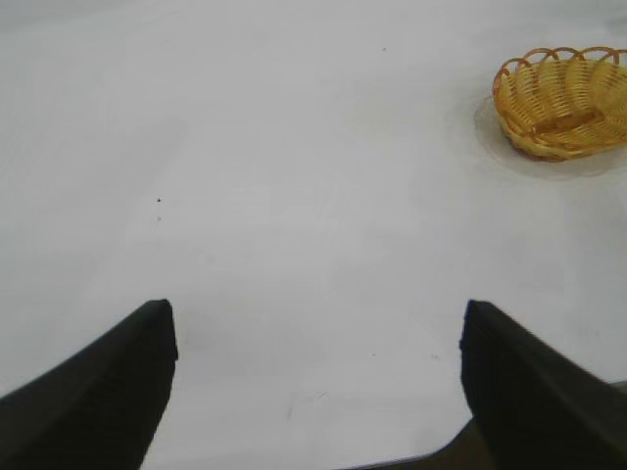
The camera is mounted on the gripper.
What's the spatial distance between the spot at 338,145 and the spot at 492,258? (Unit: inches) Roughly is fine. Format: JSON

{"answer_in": 7}

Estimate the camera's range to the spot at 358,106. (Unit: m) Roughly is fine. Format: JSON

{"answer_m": 0.50}

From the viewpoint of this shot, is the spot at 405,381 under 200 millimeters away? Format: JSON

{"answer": false}

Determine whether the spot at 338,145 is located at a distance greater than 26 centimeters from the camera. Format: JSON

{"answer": true}

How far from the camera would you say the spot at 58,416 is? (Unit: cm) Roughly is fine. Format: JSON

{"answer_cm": 7}

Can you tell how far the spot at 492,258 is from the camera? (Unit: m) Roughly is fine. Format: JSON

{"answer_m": 0.40}

